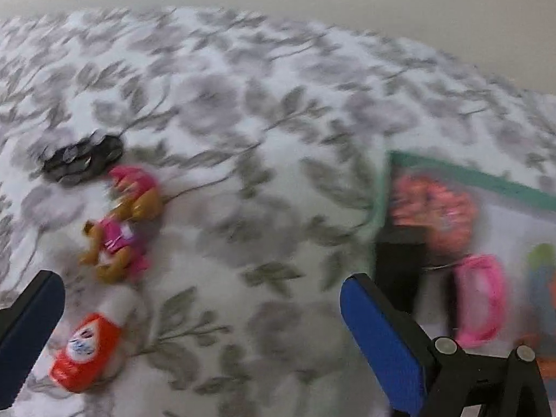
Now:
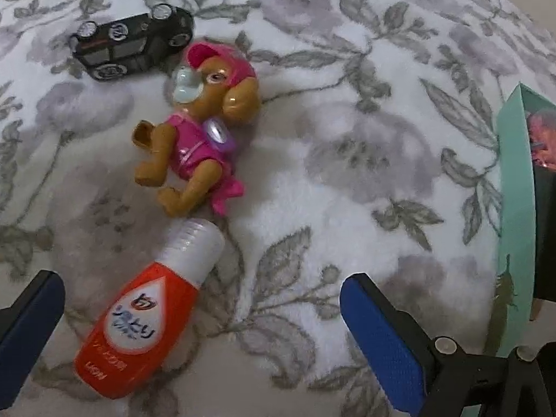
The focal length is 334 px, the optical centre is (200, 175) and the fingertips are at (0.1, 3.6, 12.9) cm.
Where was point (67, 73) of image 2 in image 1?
[41, 179]
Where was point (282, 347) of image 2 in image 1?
[176, 363]
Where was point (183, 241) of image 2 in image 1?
[111, 298]
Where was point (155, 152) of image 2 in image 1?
[91, 244]
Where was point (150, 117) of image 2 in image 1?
[95, 215]
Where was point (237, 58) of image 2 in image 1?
[141, 176]
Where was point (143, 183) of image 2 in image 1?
[87, 263]
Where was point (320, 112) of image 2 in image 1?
[211, 202]
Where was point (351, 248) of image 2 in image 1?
[225, 299]
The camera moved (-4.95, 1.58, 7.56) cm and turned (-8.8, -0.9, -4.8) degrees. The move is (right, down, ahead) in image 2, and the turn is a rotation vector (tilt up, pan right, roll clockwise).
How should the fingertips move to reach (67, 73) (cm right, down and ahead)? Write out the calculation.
In image 1: (41, 179)
Lens distortion: too large to triangulate
Estimated depth ≈ 19.7 cm
Right of the camera ≈ -8.6 cm
Down from the camera ≈ -6.6 cm
Offset = (right, down, depth) − fingertips = (-8.6, -6.6, 19.7) − (0.1, 3.6, 12.9) = (-8.7, -10.2, 6.8) cm
Between the fingers? no
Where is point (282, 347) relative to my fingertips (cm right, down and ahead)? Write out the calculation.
In image 1: (176, 363)
Lens distortion: too large to triangulate
Estimated depth ≈ 11.0 cm
Right of the camera ≈ 3.1 cm
Down from the camera ≈ 6.4 cm
Offset = (right, down, depth) − fingertips = (3.1, 6.4, 11.0) − (0.1, 3.6, 12.9) = (3.0, 2.8, -1.9) cm
Between the fingers? no
